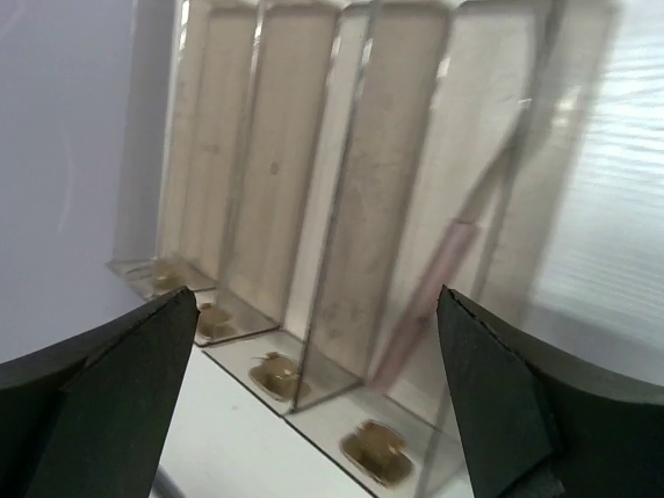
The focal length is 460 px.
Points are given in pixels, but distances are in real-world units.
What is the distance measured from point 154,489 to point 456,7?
21.48 inches

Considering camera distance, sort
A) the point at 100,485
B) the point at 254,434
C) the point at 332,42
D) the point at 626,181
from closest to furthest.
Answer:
the point at 100,485 < the point at 626,181 < the point at 332,42 < the point at 254,434

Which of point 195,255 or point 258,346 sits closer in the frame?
point 258,346

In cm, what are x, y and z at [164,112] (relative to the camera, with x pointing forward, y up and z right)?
(45.8, 13.8, -16.9)

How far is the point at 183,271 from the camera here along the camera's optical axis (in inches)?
15.42

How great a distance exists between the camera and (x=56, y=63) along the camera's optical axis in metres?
0.391

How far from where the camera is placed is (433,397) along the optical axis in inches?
9.72

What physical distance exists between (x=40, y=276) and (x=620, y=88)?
469 millimetres

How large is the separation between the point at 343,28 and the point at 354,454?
0.242m

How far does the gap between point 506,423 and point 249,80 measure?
31.0cm

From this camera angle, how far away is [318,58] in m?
0.291

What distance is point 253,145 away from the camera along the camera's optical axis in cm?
34.3

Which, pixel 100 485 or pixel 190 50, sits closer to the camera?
pixel 100 485

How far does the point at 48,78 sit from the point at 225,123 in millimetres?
168

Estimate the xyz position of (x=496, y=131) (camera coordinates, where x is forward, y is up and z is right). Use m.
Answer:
(0.215, 0.056, 0.078)

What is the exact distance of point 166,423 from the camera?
0.127 metres

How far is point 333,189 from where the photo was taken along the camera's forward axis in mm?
289

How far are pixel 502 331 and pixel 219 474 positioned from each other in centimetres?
37.9

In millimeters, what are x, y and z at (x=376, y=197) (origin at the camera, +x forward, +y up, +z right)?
(265, 30, 26)

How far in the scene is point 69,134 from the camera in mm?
411

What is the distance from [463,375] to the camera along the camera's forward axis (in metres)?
0.123

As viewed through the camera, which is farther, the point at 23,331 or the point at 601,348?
the point at 23,331

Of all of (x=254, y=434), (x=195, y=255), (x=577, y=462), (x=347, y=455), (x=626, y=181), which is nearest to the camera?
(x=577, y=462)
